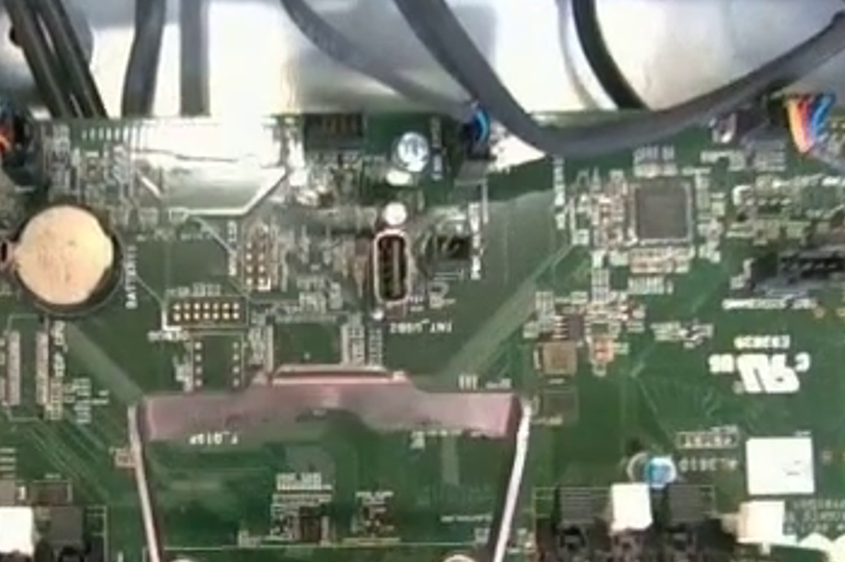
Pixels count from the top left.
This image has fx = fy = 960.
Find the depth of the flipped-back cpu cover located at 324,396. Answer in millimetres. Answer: 194 mm.
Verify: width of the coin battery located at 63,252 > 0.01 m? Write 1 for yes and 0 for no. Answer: 1
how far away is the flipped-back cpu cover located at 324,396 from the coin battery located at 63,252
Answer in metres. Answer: 0.060 m.
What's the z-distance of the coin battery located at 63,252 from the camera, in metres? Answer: 0.191 m.
